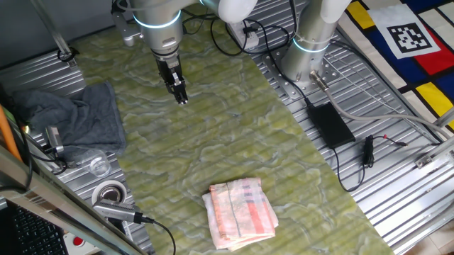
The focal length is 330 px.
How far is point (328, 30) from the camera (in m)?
1.000
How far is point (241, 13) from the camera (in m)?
0.645
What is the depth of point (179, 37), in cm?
74.2
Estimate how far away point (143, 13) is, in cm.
64.7
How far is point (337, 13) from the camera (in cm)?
94.4
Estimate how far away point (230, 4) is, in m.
0.611
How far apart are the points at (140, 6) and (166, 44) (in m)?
0.114
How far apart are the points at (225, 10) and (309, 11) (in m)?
0.446
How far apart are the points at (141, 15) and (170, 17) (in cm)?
5.8
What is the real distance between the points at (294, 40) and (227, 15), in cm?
52.6
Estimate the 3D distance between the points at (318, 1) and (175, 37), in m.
0.436
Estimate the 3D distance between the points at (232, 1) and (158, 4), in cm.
14.3
